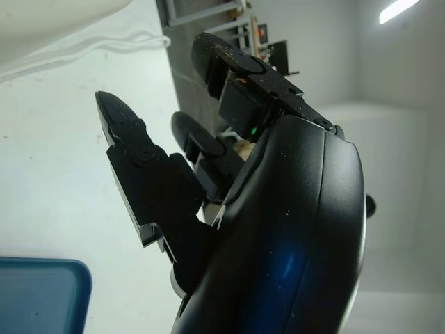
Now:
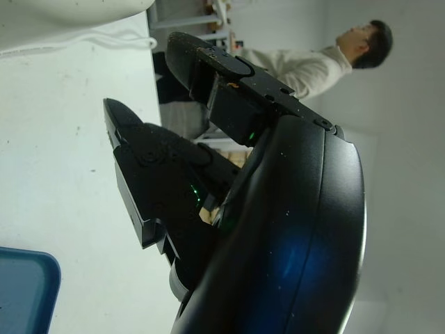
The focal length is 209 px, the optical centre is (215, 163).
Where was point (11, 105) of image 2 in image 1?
[30, 122]
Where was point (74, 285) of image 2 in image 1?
[107, 287]
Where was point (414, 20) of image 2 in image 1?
out of view
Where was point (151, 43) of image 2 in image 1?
[165, 41]
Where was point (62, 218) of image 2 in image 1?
[90, 224]
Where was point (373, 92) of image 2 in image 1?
[419, 61]
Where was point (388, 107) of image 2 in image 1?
[438, 77]
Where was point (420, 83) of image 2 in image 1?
out of view
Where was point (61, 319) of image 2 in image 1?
[96, 320]
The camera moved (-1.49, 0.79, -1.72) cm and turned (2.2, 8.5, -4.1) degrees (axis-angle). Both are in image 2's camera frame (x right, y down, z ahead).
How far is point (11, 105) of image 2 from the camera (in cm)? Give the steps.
Match in image 1: (30, 122)
Lens distortion: too large to triangulate
Estimated depth ≈ 19.4 cm
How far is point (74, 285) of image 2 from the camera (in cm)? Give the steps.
Match in image 1: (107, 287)
Lens distortion: small
Corrected for the turn = (107, 287) rotated by (-2.2, -8.5, 4.1) degrees = (50, 301)
Disparity in x = 50 - 74 = -24 px
Pixels from centre = 50 - 215 = -165 px
Depth = (focal length · move right - pixels from centre · move ahead) / disparity = (209 · (-1.49) - (-165) · (-1.72)) / (-24) = (-311.41 - 283.8) / (-24) = -595.21 / (-24) = 24.8 cm
